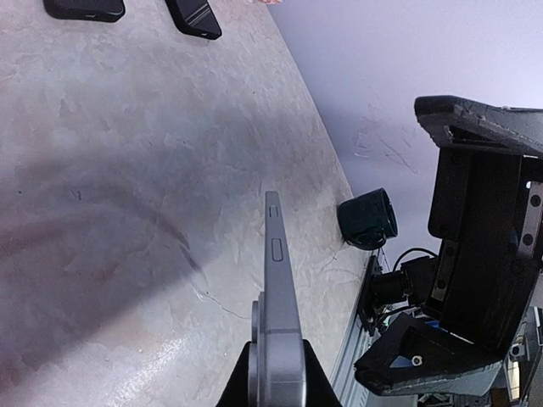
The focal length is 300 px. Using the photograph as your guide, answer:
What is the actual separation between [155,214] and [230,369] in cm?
12.9

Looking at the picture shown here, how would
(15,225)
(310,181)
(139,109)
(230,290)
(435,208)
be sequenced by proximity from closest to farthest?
(15,225), (435,208), (139,109), (230,290), (310,181)

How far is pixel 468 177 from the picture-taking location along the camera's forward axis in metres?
0.13

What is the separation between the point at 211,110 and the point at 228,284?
169 mm

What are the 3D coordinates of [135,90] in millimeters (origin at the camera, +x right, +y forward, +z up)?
(-107, 206, 89)

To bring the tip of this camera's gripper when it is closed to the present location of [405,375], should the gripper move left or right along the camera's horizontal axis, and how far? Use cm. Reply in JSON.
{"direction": "right", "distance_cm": 4.8}

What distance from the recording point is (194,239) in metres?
0.22

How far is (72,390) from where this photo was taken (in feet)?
0.35

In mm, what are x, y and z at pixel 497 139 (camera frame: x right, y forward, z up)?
(79, 83, 23)

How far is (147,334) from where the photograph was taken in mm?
159

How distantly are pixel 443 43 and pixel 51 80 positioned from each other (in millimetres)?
697

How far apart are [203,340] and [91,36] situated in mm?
243

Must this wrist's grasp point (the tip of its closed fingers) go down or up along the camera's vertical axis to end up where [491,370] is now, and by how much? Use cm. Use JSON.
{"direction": "down", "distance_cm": 2.8}

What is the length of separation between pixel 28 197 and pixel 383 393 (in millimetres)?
183

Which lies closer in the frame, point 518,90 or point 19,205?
point 19,205

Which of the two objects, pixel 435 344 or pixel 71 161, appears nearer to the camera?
pixel 435 344

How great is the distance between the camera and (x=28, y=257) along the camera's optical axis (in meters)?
0.11

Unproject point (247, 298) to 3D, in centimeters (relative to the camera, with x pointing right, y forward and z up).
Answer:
(-2.1, 24.8, -8.0)

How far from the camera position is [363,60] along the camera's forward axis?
609 millimetres

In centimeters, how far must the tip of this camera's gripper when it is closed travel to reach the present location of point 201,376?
12.0

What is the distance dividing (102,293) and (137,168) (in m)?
0.09

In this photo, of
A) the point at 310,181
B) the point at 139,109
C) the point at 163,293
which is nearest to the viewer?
the point at 163,293

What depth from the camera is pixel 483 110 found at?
75 millimetres

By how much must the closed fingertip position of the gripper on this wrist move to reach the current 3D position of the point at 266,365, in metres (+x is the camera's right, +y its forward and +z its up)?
(-0.002, -0.041, 0.019)

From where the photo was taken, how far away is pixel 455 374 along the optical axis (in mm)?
93

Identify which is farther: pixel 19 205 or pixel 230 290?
pixel 230 290

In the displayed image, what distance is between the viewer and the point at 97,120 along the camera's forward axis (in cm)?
17.0
